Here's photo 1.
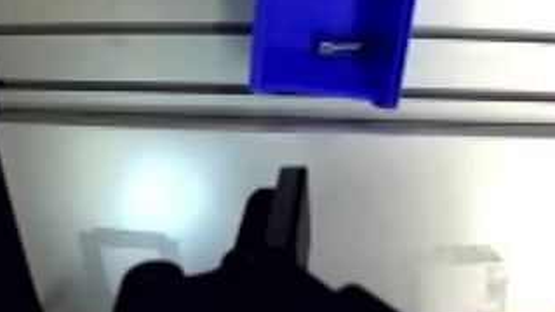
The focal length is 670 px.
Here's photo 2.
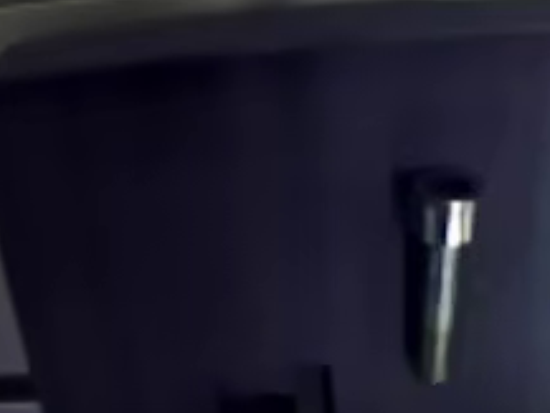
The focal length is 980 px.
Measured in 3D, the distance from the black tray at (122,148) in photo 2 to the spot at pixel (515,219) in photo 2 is 8.6 centimeters.
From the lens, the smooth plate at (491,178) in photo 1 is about 52.9 centimeters away.
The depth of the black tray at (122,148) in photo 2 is 20.4 centimeters.
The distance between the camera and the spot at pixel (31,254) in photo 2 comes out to 19.0 centimeters.
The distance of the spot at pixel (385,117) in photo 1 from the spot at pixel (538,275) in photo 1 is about 21.1 centimeters.
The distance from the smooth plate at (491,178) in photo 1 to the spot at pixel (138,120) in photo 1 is 29.5 centimeters.
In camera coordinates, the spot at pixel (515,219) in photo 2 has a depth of 20.9 centimeters.
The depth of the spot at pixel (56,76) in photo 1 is 54.3 centimeters.
